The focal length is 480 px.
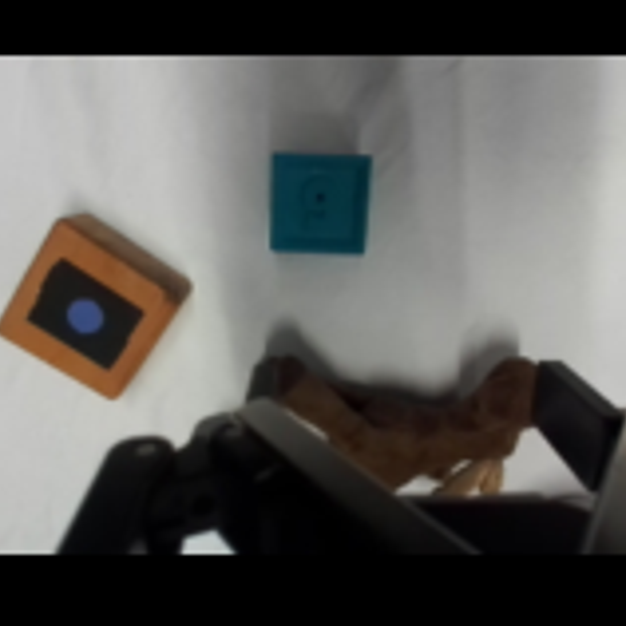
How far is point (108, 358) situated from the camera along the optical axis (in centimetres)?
31.1

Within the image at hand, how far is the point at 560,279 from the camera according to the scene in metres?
0.342

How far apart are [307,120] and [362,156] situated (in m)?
0.063

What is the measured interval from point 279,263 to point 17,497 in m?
0.279

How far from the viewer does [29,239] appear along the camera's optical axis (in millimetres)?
326

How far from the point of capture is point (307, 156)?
0.271 metres

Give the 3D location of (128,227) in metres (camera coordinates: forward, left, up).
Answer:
(0.325, 0.126, 0.058)

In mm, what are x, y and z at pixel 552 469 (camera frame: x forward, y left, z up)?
(382, -190, -125)

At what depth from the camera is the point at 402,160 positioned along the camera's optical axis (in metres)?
0.319

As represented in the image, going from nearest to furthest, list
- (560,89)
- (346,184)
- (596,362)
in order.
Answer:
(346,184) < (560,89) < (596,362)

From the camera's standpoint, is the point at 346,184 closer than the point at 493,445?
Yes

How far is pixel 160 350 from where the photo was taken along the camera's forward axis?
34.9 cm

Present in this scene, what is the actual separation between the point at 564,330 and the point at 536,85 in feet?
0.561

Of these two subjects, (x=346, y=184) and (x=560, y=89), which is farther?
(x=560, y=89)

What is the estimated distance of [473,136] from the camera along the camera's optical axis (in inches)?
12.46

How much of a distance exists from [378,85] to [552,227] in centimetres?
15.4

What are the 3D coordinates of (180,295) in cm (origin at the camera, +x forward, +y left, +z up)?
(31.1, 8.6, 1.2)

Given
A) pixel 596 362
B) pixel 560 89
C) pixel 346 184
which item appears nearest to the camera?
pixel 346 184

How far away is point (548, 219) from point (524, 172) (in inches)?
1.47

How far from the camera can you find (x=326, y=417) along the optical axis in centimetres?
31.3

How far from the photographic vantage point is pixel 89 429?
1.192 feet

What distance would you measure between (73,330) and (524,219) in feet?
1.017

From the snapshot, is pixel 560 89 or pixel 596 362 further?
pixel 596 362
